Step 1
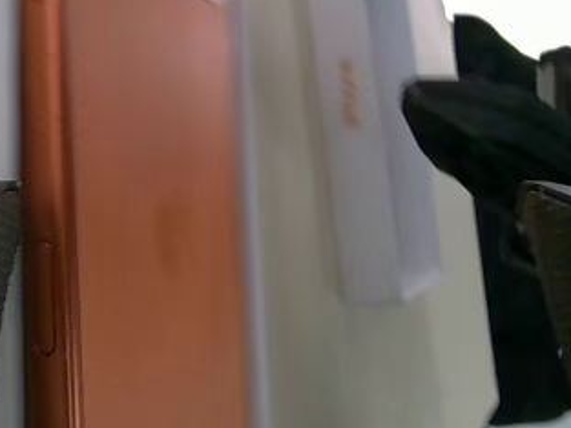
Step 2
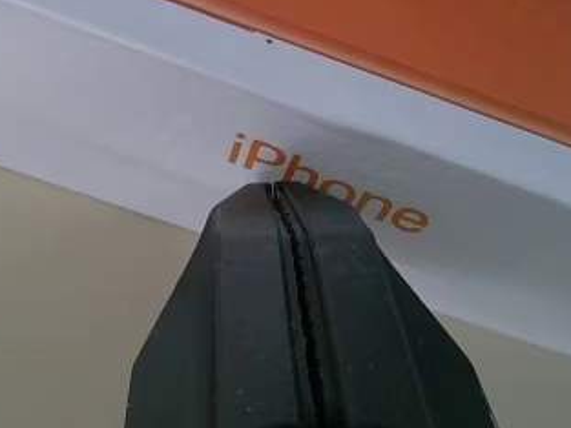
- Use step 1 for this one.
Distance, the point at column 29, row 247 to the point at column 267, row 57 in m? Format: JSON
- {"value_m": 0.183}
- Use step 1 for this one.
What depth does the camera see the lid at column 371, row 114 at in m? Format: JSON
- {"value_m": 0.319}
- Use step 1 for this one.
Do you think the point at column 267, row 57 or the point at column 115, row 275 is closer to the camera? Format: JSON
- {"value": "point at column 115, row 275"}
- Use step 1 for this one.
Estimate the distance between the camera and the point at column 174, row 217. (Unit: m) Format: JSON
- {"value_m": 0.144}
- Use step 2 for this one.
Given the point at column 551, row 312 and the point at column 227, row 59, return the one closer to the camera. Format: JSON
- {"value": "point at column 227, row 59"}
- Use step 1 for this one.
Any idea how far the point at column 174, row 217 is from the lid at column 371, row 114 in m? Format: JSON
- {"value_m": 0.190}
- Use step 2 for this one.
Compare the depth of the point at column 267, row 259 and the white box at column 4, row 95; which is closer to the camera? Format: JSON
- {"value": "point at column 267, row 259"}
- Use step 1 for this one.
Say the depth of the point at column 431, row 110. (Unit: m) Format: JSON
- {"value_m": 0.195}
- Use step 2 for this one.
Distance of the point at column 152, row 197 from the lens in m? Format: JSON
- {"value_m": 0.114}
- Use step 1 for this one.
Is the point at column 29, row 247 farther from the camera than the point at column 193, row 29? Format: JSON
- {"value": false}
